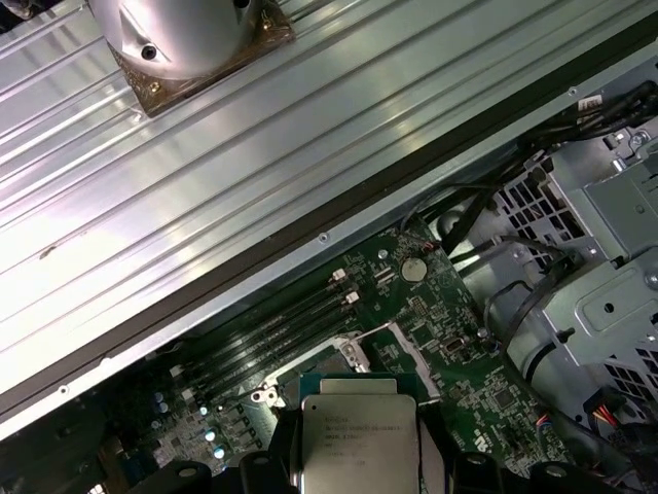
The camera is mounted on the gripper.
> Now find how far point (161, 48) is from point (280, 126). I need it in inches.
Roughly 4.6 inches in a straight line.
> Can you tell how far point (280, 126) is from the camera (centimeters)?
I'd say 37.9 centimeters.
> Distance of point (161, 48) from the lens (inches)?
13.6 inches from the camera.
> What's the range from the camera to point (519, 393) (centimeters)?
31.9 centimeters, roughly.
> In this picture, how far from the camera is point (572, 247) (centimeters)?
27.7 centimeters, roughly.
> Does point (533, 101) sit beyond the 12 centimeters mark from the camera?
Yes.
